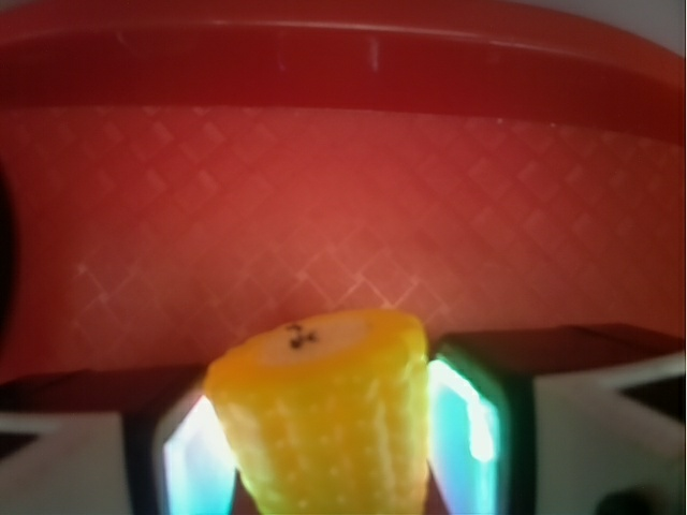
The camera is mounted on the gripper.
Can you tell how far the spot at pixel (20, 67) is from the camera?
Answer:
The camera is 71 millimetres from the spot at pixel (20, 67).
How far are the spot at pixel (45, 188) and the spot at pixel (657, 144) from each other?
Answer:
~152 millimetres
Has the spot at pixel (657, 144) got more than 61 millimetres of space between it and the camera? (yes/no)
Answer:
yes
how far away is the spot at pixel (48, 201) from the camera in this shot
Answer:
Around 76 millimetres.
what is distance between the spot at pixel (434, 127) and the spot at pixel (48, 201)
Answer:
Looks like 90 millimetres.
